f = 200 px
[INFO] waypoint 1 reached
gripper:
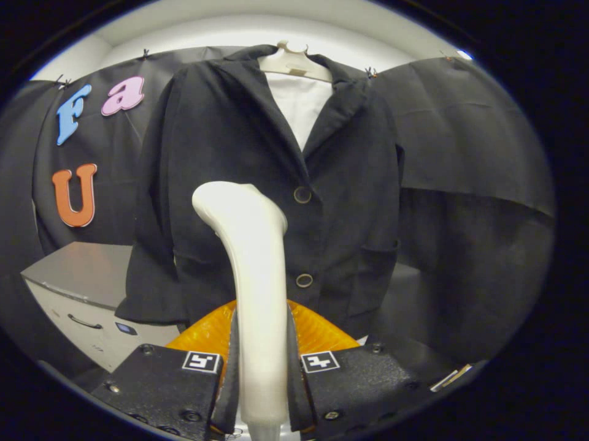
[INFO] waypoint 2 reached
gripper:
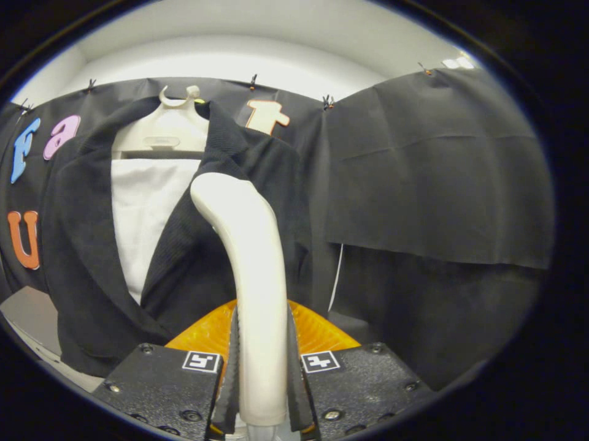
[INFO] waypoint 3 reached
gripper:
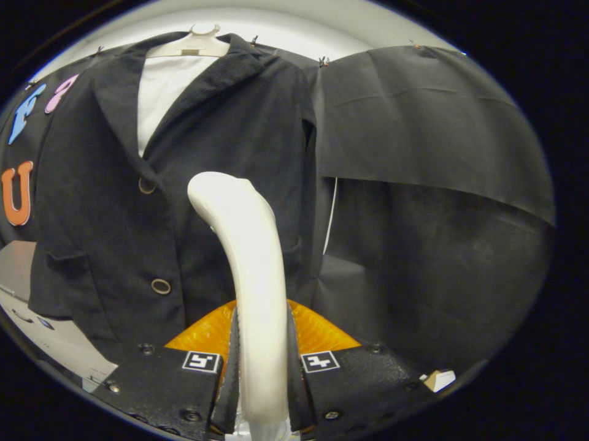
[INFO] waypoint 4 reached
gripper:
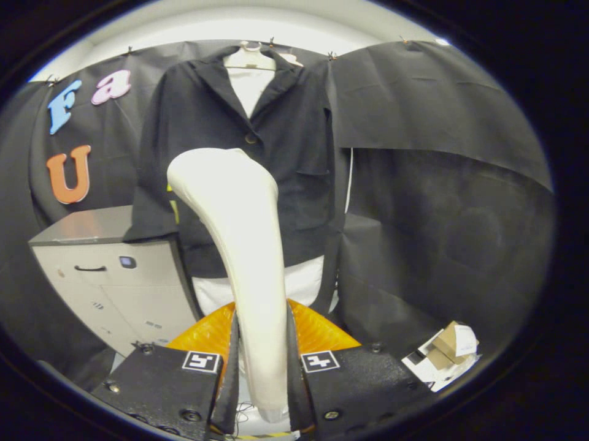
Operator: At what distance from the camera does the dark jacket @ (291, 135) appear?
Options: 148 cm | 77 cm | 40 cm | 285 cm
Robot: 40 cm
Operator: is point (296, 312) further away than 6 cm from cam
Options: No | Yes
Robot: Yes
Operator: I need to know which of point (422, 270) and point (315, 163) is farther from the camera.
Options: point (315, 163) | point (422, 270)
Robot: point (422, 270)
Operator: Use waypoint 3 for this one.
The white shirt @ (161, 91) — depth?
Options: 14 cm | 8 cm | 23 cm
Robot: 14 cm
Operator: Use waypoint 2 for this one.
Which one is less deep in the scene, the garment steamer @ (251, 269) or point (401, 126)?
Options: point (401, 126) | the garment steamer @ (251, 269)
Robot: the garment steamer @ (251, 269)
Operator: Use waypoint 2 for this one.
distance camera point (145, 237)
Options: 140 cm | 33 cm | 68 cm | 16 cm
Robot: 16 cm
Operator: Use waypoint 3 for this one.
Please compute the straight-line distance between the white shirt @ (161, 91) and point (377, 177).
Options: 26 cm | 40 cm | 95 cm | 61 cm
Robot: 61 cm
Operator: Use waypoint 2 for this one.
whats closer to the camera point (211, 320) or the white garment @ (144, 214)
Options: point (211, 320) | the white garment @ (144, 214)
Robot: point (211, 320)
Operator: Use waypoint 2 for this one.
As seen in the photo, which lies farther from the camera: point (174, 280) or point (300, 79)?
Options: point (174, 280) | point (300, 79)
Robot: point (300, 79)
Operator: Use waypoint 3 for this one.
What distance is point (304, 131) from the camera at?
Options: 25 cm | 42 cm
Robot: 25 cm
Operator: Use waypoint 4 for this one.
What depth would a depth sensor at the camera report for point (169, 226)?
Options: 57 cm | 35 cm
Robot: 35 cm
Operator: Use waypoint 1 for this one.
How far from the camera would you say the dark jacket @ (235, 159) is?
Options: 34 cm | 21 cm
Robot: 21 cm
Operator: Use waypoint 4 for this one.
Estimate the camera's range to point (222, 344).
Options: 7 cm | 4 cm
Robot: 7 cm
